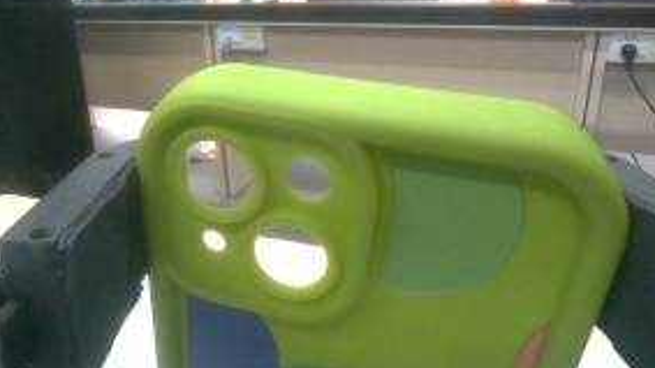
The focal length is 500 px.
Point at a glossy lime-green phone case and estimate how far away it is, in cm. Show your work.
Position in the image: (459, 221)
Edges: (149, 237), (623, 237)
Apparent size = 623 − 149 = 474 px
Actual size ≈ 7.7 cm
Distance = focal length × actual size ÷ apparent size = 500 × 7.7 ÷ 474 = 8.1 cm
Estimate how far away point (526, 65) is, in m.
1.47
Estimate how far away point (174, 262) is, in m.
0.09
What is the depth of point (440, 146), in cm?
7.3
